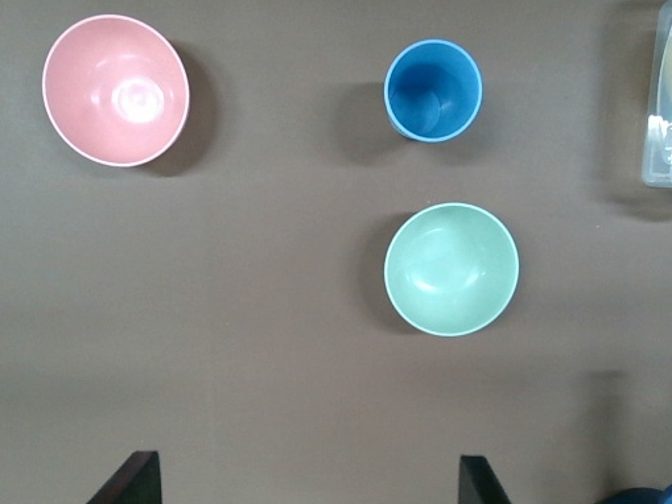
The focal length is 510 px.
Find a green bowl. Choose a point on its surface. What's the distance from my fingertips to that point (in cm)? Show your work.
Where the fingertips would meet: at (314, 466), depth ≈ 16.4 cm
Green bowl: at (452, 259), depth ≈ 56.0 cm
Ahead = object depth - fingertip depth = 56.0 - 16.4 = 39.6 cm
Right of the fingertips ≈ 12.5 cm
Down from the fingertips ≈ -8.3 cm
Straight-line distance = √(ahead² + right² + down²) = √(39.6² + 12.5² + (-8.3)²) = 42.3 cm
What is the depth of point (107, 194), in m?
0.543
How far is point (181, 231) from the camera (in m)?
0.551
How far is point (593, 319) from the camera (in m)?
0.579
